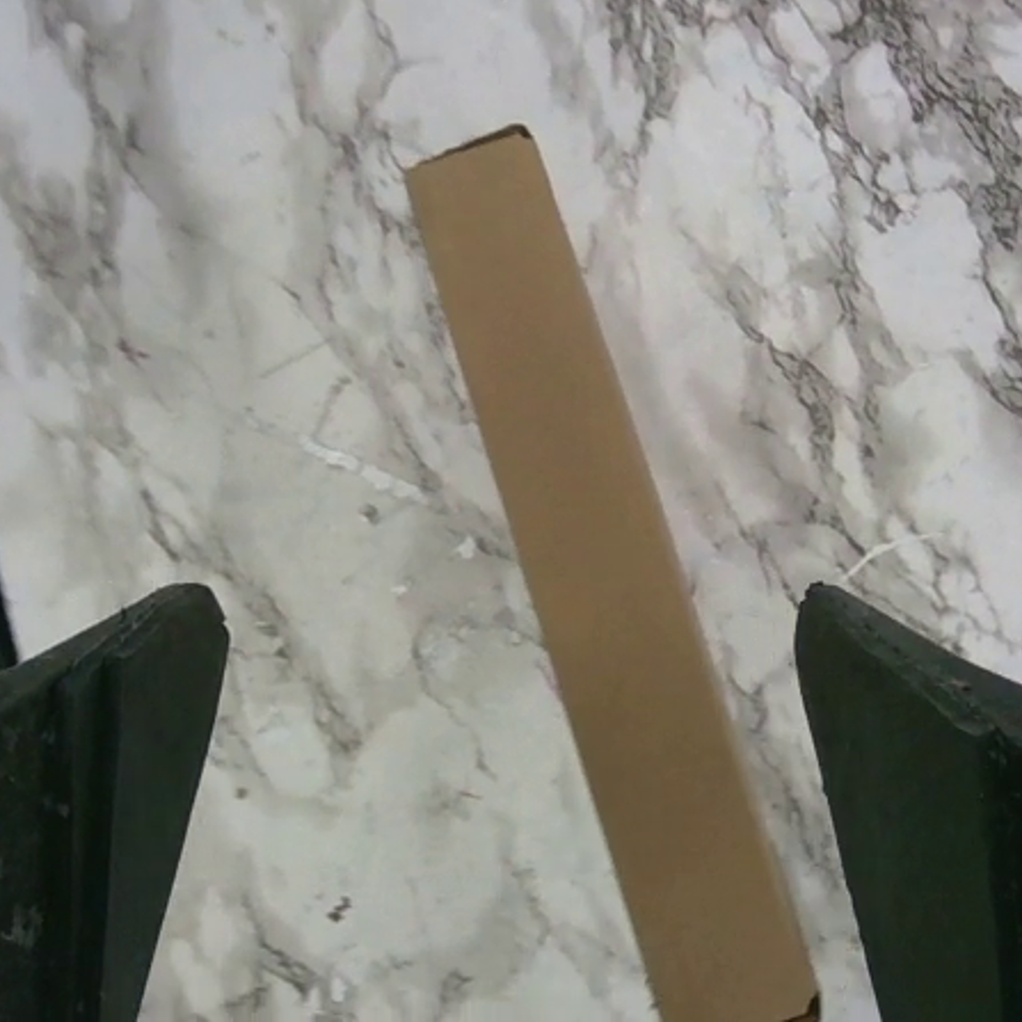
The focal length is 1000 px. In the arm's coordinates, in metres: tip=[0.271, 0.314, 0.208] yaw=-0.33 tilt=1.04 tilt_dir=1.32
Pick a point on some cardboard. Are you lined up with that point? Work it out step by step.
Cardboard: pixel (725, 959)
Where the gripper would land, going straight down: (555, 614)
Gap right in the image: about 0.034 m
Gap up in the image: about -0.068 m
Image right, in the arm's axes = (cos(yaw), sin(yaw)) = (cos(-0.33), sin(-0.33)) = (0.946, -0.324)
Image up, in the arm's axes = (-sin(yaw), cos(yaw)) = (0.324, 0.946)
Move = gap right * image right + gap up * image up = 0.034 * (0.946, -0.324) + (-0.068) * (0.324, 0.946) = (0.010, -0.075) m
Target = tip + move = (0.271, 0.314) + (0.010, -0.075) = (0.281, 0.239) m
Distance to move = sqrt(0.010^2 + (-0.075)^2) = 0.076 m
Lined up (within 0.02 m)? 0.076 >= 0.02, so no
